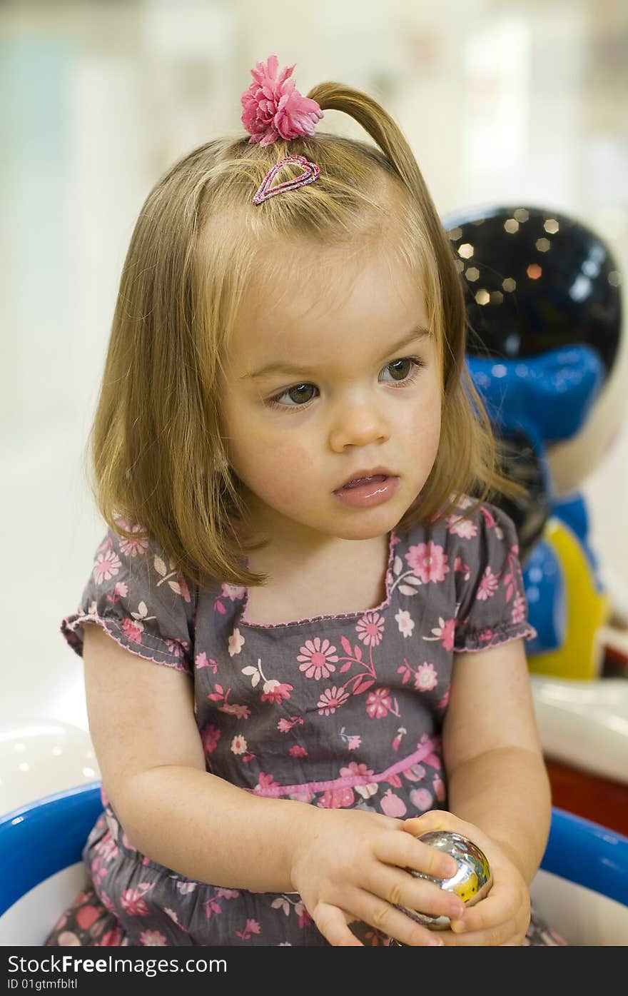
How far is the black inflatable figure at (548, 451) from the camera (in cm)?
158.9
